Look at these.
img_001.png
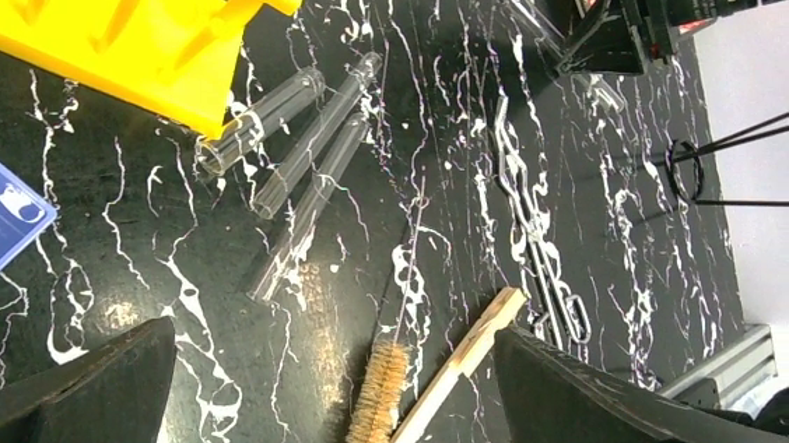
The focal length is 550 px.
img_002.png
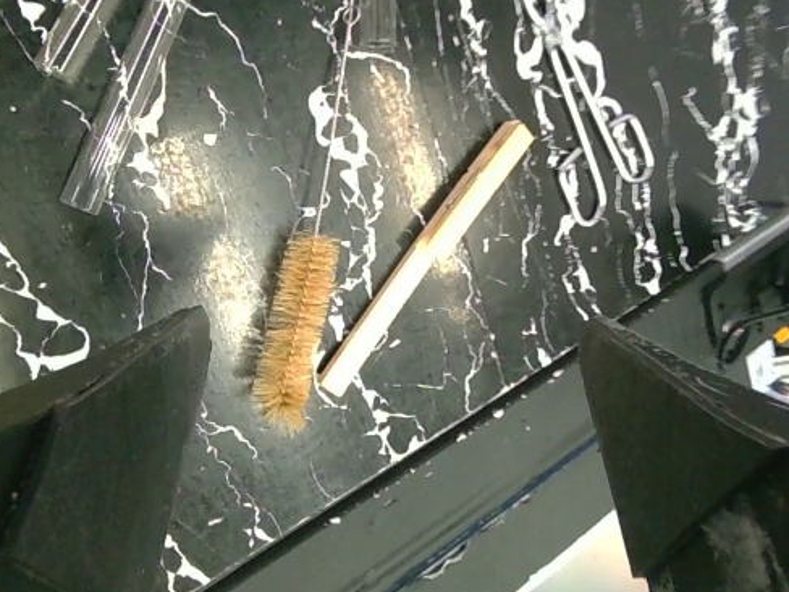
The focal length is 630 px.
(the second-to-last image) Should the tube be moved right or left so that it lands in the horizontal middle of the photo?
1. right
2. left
1
